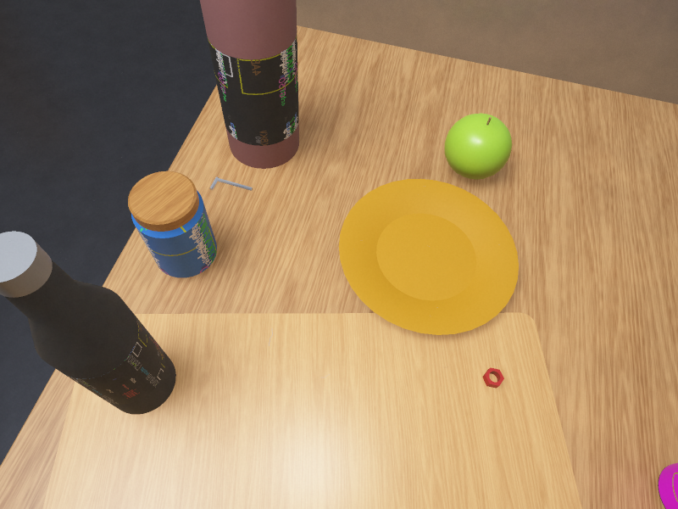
Looking through the camera, the jar @ (173, 223) is about 41.3 centimetres away.
Looking at the spot at pixel (148, 70) and the nut @ (497, 374), the one further back is the spot at pixel (148, 70).
The direct distance between the jar @ (173, 223) and the bottle @ (85, 329) works out to 14.3 centimetres.
The plate @ (428, 256) and the bottle @ (85, 329) differ in depth, and the closer of them is the bottle.
The spot at pixel (399, 243) is at a depth of 52.4 centimetres.
